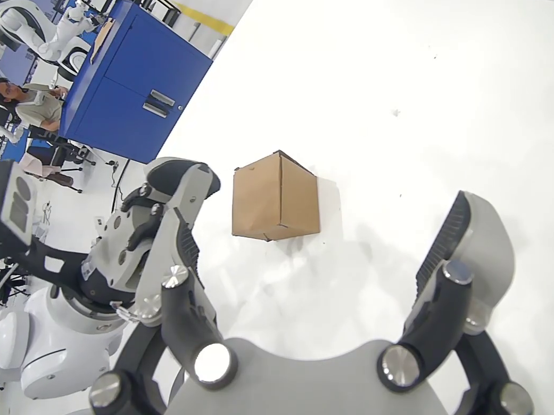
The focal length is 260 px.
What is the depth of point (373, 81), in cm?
34.4
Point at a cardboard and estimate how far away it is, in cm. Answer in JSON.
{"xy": [273, 191], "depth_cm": 28.8}
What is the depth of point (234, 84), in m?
0.540
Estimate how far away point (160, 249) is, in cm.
9.2
